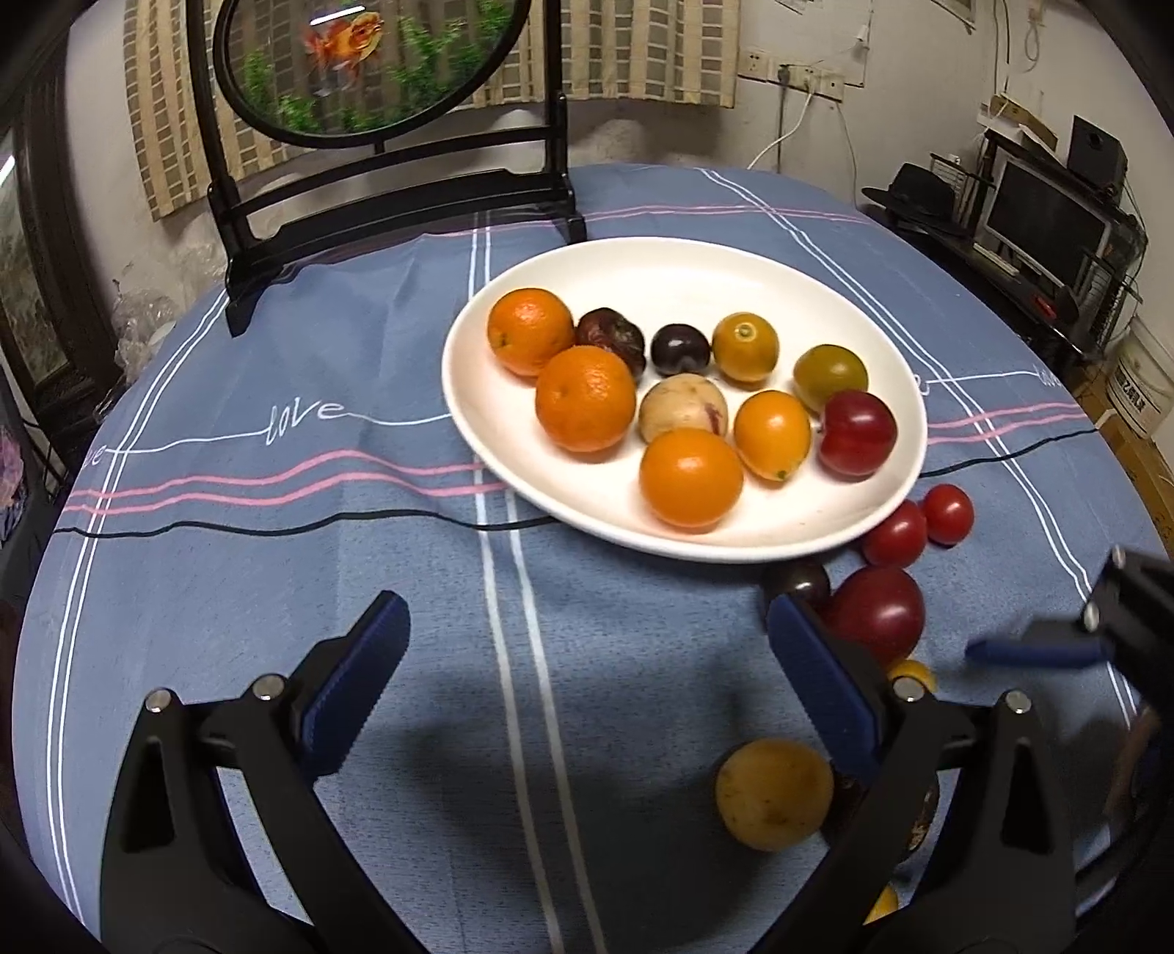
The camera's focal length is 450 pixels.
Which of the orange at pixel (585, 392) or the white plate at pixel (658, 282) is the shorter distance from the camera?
the orange

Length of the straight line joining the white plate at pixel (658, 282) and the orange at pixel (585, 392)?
~15.7 cm

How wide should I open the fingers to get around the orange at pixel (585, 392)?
~4.1 cm

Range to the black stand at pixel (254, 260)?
~33.5 cm

